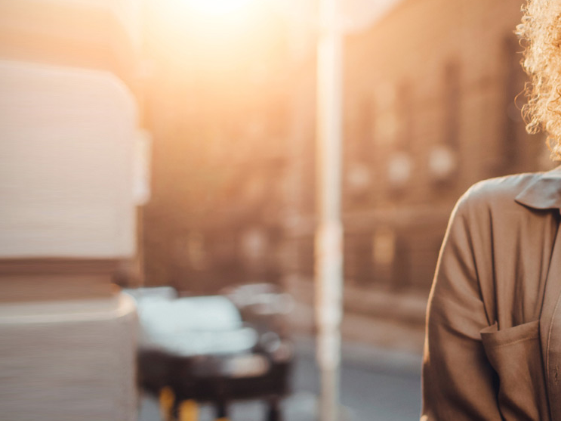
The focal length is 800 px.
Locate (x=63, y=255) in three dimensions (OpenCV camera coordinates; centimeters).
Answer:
(-36, 8, 147)

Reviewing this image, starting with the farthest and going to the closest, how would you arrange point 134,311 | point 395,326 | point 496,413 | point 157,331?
point 395,326 > point 157,331 > point 134,311 > point 496,413

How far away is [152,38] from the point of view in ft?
12.4

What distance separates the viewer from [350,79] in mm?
25858

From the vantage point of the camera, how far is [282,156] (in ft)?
109

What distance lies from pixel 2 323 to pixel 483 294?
2.74 ft

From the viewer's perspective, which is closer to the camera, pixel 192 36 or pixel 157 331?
pixel 192 36

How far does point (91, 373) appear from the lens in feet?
4.77

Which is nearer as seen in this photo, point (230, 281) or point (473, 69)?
point (473, 69)

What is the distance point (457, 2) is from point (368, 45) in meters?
5.70

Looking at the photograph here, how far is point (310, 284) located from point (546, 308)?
2730cm

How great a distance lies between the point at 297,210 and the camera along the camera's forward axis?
30.5 meters

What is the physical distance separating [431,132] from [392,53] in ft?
11.4

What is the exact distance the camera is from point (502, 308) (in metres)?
1.46

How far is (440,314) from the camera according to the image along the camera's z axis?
147cm

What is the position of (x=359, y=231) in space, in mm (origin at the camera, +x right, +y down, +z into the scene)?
(2523, 666, 25129)

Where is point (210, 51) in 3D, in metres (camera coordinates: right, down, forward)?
(-0.69, -1.65, 8.62)

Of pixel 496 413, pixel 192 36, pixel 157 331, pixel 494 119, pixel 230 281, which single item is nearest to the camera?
pixel 496 413

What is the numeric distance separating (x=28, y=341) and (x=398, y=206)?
21.7 meters

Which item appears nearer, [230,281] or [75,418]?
[75,418]

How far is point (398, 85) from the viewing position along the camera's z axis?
2286 cm

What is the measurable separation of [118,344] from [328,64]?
170 inches

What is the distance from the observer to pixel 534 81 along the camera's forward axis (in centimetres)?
196
